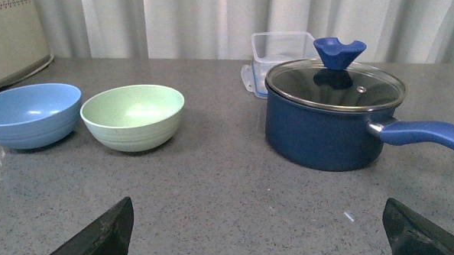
side-to-side offset of the pot at (331, 121) from fingertips
Reply in plain English.
Answer: Roughly 10.3 centimetres to the right.
My fingers vs the green bowl at (132, 117): how far apart, left to right? Reply in plain English.
Answer: 15.2 centimetres to the left, more or less.
In the direction the gripper is pointing, how far off is the pot at (331, 121)? Reply in plain English.
Answer: The pot at (331, 121) is 21.7 centimetres ahead.
